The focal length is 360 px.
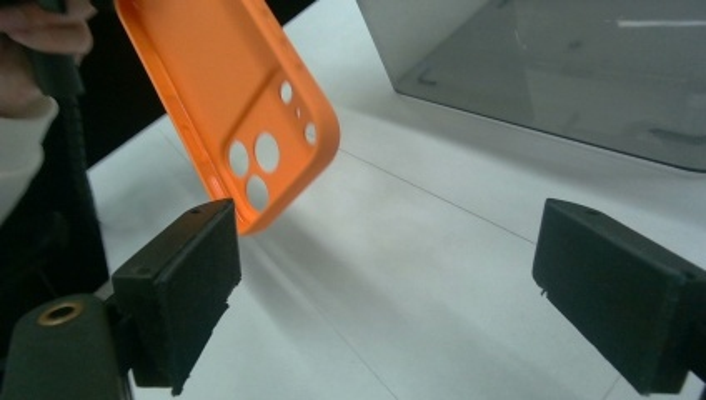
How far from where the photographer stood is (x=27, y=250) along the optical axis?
365 mm

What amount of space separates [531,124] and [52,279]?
0.498 metres

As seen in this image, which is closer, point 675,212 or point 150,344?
point 150,344

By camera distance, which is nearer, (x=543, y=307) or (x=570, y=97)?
(x=543, y=307)

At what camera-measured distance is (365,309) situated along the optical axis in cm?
18.2

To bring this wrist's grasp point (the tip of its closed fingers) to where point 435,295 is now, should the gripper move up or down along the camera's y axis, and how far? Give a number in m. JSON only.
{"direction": "down", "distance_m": 0.039}

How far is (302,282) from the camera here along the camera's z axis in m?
0.210

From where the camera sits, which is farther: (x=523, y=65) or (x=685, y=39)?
(x=523, y=65)

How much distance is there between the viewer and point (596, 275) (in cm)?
7.5

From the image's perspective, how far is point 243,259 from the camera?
243 millimetres

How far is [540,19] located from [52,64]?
11.36 inches

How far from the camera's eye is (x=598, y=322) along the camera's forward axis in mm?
76

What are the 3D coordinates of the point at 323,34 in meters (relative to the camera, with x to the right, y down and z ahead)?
(-0.036, -0.209, 0.457)

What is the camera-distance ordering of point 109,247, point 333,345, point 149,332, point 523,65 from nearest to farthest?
point 149,332 → point 333,345 → point 523,65 → point 109,247

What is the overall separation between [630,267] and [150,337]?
8.9cm

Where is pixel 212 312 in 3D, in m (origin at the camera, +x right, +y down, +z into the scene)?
(-0.032, 0.026, 0.082)

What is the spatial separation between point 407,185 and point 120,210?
0.990 ft

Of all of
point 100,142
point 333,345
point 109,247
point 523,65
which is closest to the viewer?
point 333,345

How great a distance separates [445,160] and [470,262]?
7.5 centimetres

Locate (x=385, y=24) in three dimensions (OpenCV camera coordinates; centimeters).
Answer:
(2.2, -11.8, 24.4)

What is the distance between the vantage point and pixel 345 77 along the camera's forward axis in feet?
1.171

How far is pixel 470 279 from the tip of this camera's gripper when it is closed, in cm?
8.0

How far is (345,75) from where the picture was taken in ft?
1.177

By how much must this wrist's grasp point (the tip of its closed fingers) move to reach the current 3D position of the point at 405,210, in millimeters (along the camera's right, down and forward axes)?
(22, 0, 101)

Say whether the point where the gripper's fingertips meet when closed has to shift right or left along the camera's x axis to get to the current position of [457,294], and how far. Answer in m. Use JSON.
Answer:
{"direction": "right", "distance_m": 0.040}

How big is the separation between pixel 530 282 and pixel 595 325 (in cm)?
8.5

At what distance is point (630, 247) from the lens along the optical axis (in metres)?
0.068
